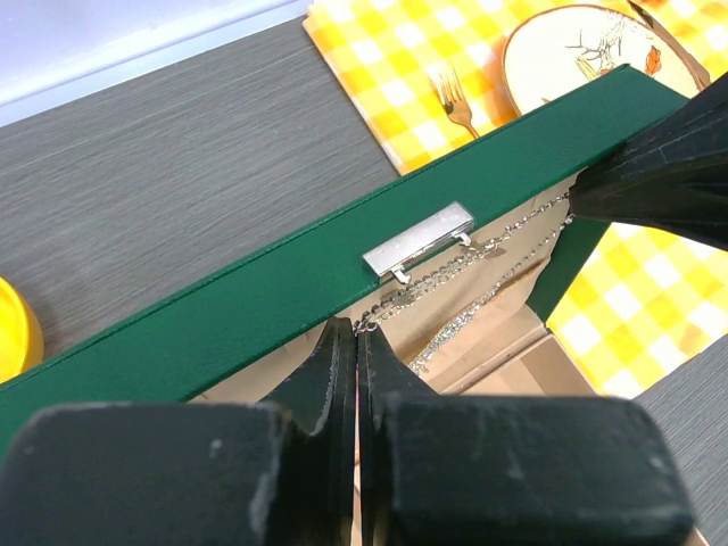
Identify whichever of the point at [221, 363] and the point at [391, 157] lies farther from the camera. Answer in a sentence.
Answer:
Checking the point at [221, 363] against the point at [391, 157], the farther from the camera turns out to be the point at [391, 157].
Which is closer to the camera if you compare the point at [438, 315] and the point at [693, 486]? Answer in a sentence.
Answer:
Of the point at [693, 486] and the point at [438, 315], the one nearer the lens is the point at [438, 315].
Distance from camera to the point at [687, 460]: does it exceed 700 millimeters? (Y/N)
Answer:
N
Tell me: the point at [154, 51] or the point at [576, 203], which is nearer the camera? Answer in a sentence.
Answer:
Checking the point at [154, 51] against the point at [576, 203], the one with less depth is the point at [576, 203].
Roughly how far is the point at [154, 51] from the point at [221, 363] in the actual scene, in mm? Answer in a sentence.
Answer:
A straight line from the point at [154, 51] to the point at [221, 363] would be 403 millimeters long.
